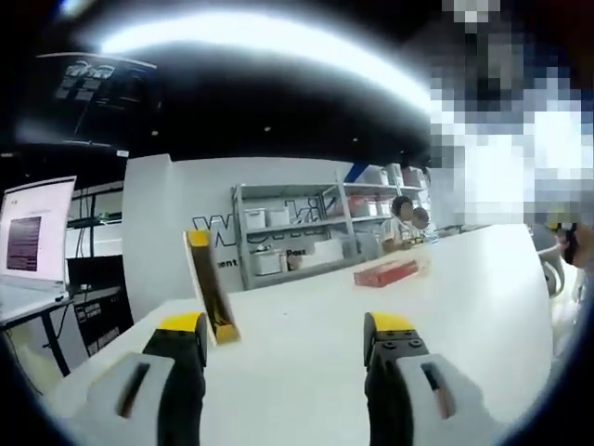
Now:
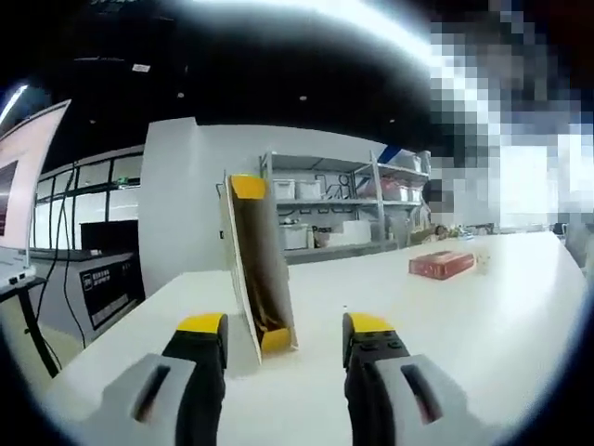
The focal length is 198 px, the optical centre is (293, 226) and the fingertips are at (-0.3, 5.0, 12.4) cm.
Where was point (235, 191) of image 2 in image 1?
[190, 241]
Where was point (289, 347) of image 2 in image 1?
[236, 340]
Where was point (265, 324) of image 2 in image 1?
[218, 323]
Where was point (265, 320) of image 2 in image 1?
[219, 320]
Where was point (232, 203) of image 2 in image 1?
[190, 249]
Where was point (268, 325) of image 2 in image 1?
[220, 323]
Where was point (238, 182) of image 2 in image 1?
[191, 235]
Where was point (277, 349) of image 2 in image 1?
[228, 341]
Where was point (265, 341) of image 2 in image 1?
[218, 333]
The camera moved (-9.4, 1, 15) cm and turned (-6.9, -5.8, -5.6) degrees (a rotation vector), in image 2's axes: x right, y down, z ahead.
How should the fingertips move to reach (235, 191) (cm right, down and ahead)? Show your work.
Same point in image 1: (190, 241)
Lens distortion: too large to triangulate
Estimated depth ≈ 22.2 cm
Right of the camera ≈ -6.8 cm
Down from the camera ≈ -4.0 cm
Offset = (right, down, depth) - fingertips = (-6.8, -4.0, 22.2) - (-0.3, 5.0, 12.4) = (-6.5, -9.0, 9.8) cm
Between the fingers? no
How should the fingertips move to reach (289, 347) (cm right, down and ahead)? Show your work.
Same point in image 1: (236, 340)
Lens distortion: too large to triangulate
Estimated depth ≈ 26.0 cm
Right of the camera ≈ -0.6 cm
Down from the camera ≈ 18.5 cm
Offset = (right, down, depth) - fingertips = (-0.6, 18.5, 26.0) - (-0.3, 5.0, 12.4) = (-0.3, 13.5, 13.6) cm
Between the fingers? no
